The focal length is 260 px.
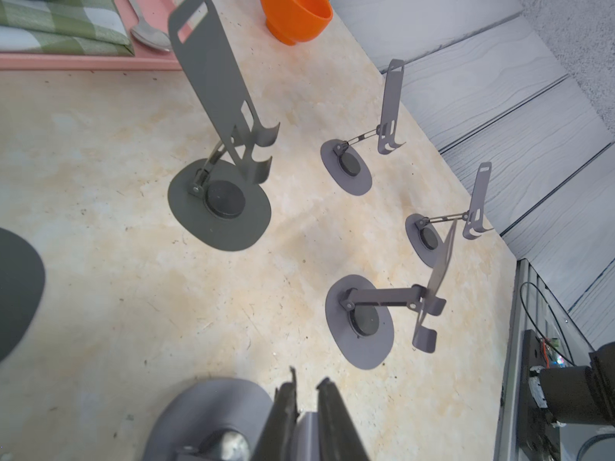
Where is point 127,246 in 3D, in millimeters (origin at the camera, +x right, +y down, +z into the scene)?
(-120, 10, 168)

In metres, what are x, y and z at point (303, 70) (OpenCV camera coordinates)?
(-0.007, -0.222, 0.398)

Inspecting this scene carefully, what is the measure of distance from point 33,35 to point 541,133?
2.305ft

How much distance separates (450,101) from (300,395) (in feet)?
1.989

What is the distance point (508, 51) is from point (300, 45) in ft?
1.233

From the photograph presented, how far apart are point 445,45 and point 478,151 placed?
8.15 inches

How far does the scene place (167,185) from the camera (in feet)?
0.662

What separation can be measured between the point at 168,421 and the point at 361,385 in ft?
0.501

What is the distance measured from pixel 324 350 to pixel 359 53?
56.2 centimetres

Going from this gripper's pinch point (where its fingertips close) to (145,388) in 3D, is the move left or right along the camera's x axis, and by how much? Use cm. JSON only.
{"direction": "left", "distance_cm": 9.1}

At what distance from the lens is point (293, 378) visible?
18.1cm

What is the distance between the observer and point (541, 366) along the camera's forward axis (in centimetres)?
37.1

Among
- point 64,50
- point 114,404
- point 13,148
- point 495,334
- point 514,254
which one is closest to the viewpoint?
point 114,404

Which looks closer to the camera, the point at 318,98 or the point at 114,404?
the point at 114,404

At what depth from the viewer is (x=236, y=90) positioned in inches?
6.23

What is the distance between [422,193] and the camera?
44.8 cm

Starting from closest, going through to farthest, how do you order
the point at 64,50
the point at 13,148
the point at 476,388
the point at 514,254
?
the point at 13,148 → the point at 64,50 → the point at 476,388 → the point at 514,254

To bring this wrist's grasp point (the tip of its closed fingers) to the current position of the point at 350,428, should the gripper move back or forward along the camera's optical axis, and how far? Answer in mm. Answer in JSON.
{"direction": "back", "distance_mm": 25}

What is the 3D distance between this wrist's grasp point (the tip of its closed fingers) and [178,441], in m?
0.100

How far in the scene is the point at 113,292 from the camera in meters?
0.153

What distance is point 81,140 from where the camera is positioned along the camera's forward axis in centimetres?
18.1

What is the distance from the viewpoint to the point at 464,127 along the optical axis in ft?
1.855

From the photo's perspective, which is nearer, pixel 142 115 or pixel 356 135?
pixel 142 115

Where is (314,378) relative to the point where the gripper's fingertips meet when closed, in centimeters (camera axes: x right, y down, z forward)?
(0.8, 5.5, 10.8)

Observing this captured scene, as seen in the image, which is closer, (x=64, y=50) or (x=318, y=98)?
(x=64, y=50)

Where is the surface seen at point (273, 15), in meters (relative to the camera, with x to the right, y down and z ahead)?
(-0.046, -0.269, 0.362)

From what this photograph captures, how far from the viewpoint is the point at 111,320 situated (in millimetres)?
146
